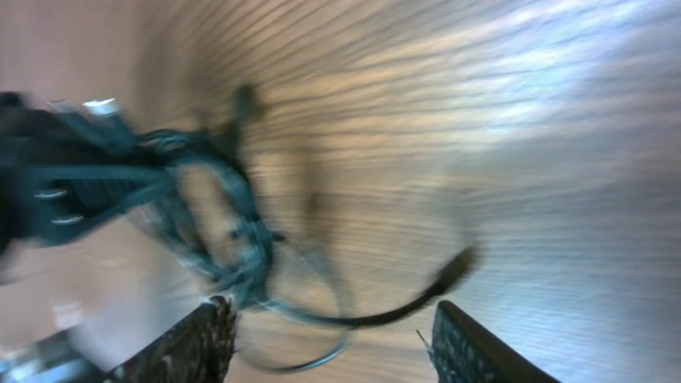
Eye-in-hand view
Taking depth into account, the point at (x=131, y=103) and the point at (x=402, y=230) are 31.7 cm apart.
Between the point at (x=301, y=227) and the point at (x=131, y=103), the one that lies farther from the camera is the point at (x=131, y=103).
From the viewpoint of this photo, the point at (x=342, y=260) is 23.1 cm away.
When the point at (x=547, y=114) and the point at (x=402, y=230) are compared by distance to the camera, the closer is the point at (x=547, y=114).
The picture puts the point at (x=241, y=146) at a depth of 26.5 cm.
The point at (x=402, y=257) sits 20.2 cm from the camera.
